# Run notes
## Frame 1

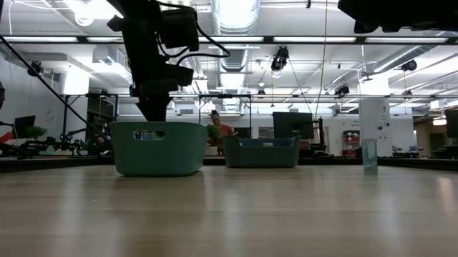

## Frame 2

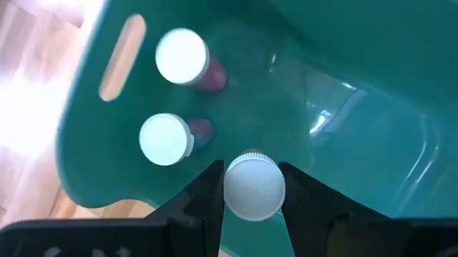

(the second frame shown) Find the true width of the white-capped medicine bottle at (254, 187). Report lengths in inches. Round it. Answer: It's about 1 inch across.
